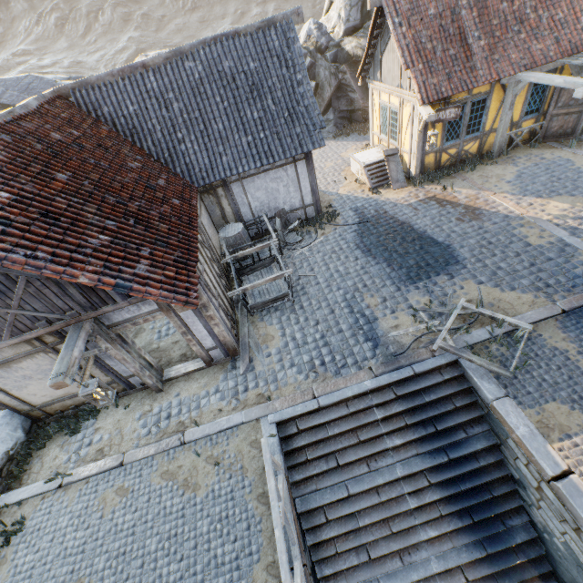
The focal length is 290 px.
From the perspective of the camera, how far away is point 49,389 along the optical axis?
7.06 metres

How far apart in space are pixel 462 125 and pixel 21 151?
13.4 metres

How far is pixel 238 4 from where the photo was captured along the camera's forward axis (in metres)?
49.9

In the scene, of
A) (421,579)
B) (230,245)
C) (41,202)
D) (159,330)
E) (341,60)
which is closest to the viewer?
(41,202)

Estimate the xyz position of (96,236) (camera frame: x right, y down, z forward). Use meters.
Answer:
(-3.45, -0.97, 5.14)

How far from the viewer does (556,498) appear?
500 cm

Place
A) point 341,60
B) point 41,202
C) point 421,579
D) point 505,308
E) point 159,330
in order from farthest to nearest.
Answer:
point 341,60 → point 159,330 → point 505,308 → point 421,579 → point 41,202

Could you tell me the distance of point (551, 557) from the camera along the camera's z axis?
18.7 ft

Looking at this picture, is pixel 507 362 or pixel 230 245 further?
pixel 230 245

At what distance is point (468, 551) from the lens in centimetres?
596

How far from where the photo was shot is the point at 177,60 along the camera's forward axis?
29.0 feet

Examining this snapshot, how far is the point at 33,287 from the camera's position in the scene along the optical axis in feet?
16.3

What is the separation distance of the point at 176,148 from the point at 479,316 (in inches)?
386

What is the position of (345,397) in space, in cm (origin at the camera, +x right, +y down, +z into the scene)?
(120, 236, 648)

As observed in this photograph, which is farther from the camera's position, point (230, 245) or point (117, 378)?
point (230, 245)

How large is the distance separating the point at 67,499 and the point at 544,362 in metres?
10.6

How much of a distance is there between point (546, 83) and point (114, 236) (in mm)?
13128

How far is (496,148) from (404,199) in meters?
4.44

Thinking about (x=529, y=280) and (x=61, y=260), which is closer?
(x=61, y=260)

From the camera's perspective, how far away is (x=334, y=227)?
1112 centimetres

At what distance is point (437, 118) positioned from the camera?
10.3m

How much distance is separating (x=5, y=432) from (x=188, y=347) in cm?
446

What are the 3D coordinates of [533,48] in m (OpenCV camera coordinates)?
(8.25, -8.28, 9.94)
